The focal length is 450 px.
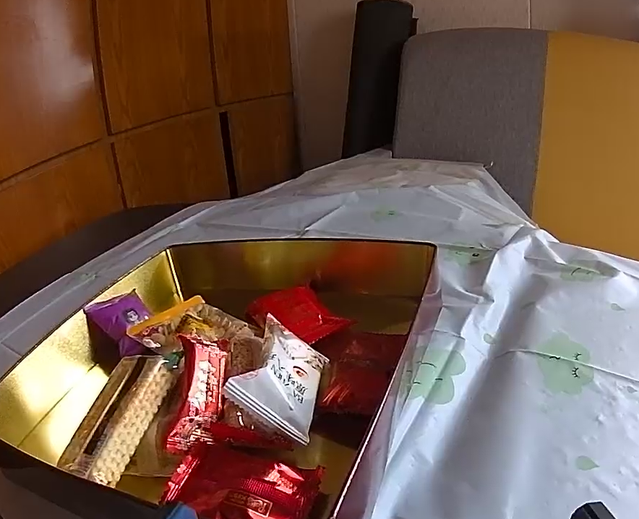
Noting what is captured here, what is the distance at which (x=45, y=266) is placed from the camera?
0.693 metres

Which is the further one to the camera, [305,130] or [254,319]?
[305,130]

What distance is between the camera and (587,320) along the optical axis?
0.316 meters

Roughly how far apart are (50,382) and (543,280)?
443mm

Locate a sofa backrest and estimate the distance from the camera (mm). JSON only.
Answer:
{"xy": [611, 144], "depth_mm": 824}

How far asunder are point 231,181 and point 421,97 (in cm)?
62.7

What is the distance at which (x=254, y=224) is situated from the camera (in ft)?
2.027

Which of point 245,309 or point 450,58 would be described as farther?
point 450,58

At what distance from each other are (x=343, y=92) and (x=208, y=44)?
513 millimetres

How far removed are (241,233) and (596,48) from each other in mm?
897

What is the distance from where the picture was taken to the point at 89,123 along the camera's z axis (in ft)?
3.033

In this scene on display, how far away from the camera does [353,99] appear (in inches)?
49.60

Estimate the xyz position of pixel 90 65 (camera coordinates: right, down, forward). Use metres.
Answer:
(-0.546, -0.494, 0.891)

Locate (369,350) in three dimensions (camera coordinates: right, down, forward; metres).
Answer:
(0.031, 0.056, 0.268)

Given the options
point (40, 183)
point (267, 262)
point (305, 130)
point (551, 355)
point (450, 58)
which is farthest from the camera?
point (305, 130)

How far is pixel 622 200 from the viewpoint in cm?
82.9

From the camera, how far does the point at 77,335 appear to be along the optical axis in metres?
0.335

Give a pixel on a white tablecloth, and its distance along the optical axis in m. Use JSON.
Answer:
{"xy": [530, 375], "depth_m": 0.264}

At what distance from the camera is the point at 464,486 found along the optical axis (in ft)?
0.631

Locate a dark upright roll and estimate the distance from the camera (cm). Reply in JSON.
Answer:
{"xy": [376, 79], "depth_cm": 120.6}
